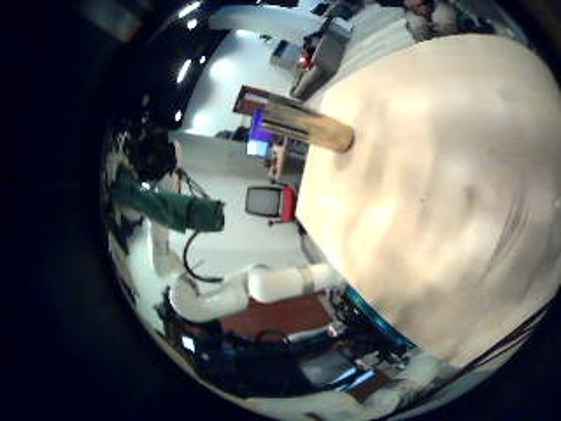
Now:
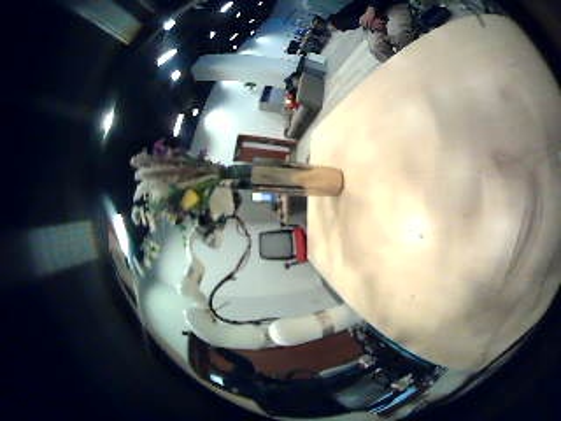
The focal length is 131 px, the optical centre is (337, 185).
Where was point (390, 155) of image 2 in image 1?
[407, 122]
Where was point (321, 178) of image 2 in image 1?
[330, 130]
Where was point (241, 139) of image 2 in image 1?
[244, 91]
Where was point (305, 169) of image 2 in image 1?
[320, 117]
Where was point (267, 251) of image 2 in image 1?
[253, 207]
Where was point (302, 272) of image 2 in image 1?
[284, 232]
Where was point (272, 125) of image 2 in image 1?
[279, 81]
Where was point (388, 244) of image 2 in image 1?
[387, 204]
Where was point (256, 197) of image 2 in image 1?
[251, 150]
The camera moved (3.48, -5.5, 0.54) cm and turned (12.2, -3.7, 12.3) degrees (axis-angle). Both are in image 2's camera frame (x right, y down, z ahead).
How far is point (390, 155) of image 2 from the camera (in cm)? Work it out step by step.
Match in image 1: (407, 122)
Lens distortion: too large to triangulate
Depth by eye ≈ 27.9 cm
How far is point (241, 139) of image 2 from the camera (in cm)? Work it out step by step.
Match in image 1: (244, 91)
Lens distortion: too large to triangulate
Depth by eye ≈ 338.1 cm
